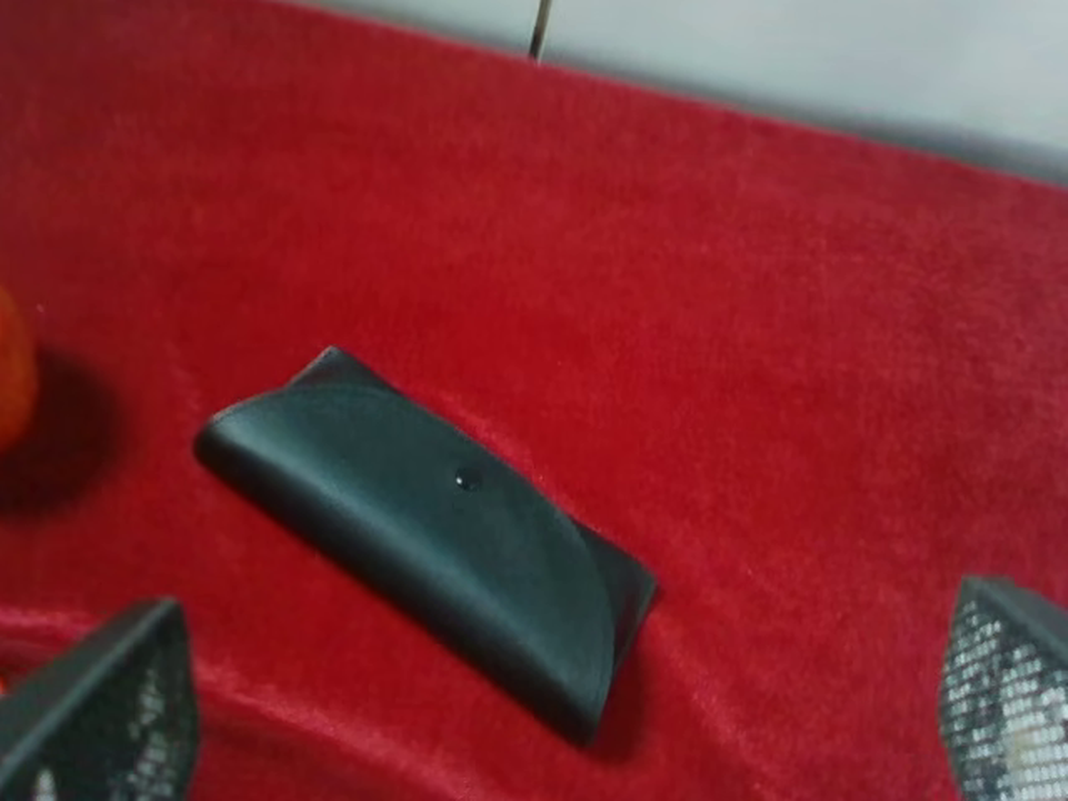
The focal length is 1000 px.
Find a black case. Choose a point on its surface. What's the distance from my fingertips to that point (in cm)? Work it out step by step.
Where the fingertips would meet: at (570, 666), depth ~ 12.0 cm
Black case: at (436, 534), depth ~ 35.6 cm
Ahead = object depth - fingertip depth = 35.6 - 12.0 = 23.6 cm
Right of the fingertips ~ -3.8 cm
Down from the fingertips ~ 1.4 cm
Distance = sqrt(ahead**2 + right**2 + down**2) = sqrt(23.6**2 + (-3.8)**2 + 1.4**2) = 23.9 cm
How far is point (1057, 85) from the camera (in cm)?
50.7
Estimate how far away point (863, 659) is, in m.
0.40
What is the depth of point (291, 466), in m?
0.36
